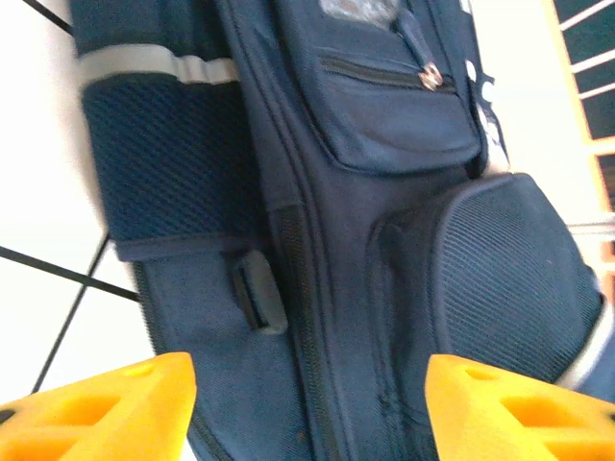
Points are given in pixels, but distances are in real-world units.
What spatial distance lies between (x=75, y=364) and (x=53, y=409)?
0.12 metres

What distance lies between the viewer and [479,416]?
0.218 ft

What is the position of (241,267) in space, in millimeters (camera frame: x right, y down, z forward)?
(-30, 16, 176)

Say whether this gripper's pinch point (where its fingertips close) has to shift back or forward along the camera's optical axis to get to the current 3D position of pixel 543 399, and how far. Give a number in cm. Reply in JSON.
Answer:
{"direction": "back", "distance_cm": 2.4}

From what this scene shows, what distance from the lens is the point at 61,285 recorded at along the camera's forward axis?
0.528 feet

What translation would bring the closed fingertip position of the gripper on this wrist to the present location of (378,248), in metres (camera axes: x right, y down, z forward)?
(0.031, -0.027, 0.078)

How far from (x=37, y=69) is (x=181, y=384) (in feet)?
0.50

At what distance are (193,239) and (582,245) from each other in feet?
2.97

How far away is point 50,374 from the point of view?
15.6 centimetres

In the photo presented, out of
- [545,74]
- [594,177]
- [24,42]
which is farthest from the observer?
[594,177]

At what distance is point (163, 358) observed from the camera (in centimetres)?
8.5

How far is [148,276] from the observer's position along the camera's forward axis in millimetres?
170

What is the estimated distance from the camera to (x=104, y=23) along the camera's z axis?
0.532 ft

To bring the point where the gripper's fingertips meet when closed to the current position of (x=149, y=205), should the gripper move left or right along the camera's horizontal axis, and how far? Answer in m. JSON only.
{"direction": "left", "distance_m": 0.067}

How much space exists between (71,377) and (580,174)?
80.3 cm

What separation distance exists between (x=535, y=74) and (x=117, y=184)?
561 millimetres

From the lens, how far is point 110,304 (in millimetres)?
175

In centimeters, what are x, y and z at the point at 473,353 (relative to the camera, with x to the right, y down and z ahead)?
(6.9, 5.0, 15.6)

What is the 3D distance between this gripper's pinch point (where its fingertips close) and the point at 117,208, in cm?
11.3

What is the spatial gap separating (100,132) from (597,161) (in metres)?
0.76

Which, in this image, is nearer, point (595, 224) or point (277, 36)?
point (277, 36)

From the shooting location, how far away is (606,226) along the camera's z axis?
2.533 feet

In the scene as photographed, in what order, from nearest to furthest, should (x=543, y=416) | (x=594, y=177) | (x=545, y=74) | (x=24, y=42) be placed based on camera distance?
1. (x=543, y=416)
2. (x=24, y=42)
3. (x=545, y=74)
4. (x=594, y=177)

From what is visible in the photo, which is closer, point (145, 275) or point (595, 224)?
point (145, 275)

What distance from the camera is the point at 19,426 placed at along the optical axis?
60mm

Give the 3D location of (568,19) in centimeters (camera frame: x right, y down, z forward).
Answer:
(30.7, -24.9, 44.0)

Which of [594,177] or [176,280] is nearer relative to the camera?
[176,280]
